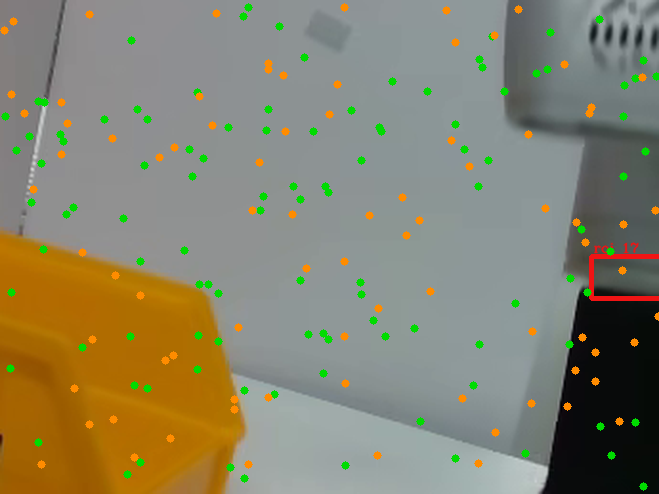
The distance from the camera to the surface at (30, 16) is 0.804 m.
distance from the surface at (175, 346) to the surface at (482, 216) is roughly 0.344 m
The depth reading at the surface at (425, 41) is 0.814 m.
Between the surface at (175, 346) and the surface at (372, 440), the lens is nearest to the surface at (175, 346).
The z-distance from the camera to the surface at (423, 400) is 0.854 m.
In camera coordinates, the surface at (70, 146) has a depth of 0.862 m.
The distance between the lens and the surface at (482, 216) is 0.827 m.
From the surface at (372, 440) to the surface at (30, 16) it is 0.372 m.
